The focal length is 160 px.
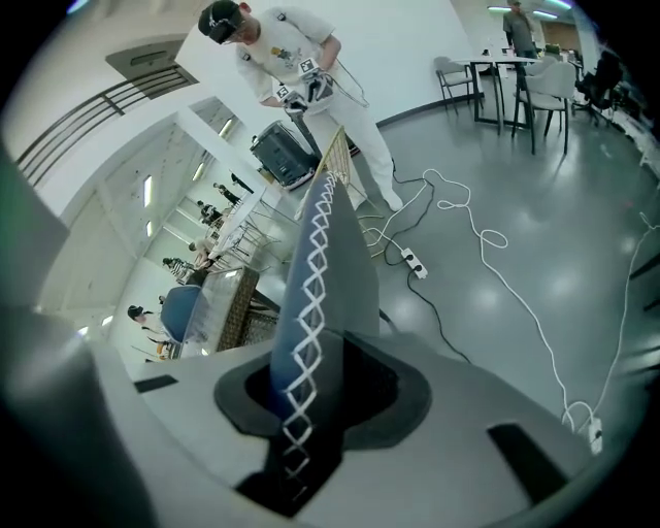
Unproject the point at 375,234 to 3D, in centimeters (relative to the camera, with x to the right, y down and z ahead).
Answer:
(35.8, -19.3, 114.0)

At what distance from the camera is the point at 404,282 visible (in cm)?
83.6

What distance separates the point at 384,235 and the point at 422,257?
33.0 centimetres

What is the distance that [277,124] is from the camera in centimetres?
197.9

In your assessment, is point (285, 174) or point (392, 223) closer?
point (392, 223)

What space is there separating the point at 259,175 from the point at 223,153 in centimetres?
75.1

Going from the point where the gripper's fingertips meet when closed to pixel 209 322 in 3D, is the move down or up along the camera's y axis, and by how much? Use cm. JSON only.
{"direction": "down", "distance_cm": 20.3}

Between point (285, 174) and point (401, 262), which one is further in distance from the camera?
point (285, 174)

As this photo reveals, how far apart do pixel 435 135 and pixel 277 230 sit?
243.2cm

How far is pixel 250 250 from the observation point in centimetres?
251.3

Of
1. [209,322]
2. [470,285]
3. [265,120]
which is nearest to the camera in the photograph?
[209,322]

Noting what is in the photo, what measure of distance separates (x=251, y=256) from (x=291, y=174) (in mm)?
1558

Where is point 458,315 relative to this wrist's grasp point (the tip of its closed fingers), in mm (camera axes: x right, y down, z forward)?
(626, 209, 487)

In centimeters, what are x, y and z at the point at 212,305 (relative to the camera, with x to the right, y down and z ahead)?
(-50.4, 20.0, 57.5)

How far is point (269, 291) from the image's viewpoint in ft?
5.199

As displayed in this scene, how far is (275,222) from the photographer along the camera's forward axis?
244.3 centimetres

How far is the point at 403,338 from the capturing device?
688 millimetres

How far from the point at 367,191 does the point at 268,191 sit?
2046 mm

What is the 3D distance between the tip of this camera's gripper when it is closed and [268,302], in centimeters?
63.5

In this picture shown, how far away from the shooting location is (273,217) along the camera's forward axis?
2637 millimetres

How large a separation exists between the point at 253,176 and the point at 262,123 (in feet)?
3.798

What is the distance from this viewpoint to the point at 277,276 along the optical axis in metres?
1.622

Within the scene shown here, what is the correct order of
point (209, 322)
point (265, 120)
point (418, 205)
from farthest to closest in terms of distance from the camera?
point (265, 120)
point (418, 205)
point (209, 322)

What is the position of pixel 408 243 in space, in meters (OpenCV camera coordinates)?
(0.520, -0.105, 0.940)

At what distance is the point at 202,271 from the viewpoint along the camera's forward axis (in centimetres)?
131.5

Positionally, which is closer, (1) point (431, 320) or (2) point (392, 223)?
(1) point (431, 320)

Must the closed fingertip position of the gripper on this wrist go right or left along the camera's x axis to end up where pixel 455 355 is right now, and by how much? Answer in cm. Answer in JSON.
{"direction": "right", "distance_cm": 57.2}
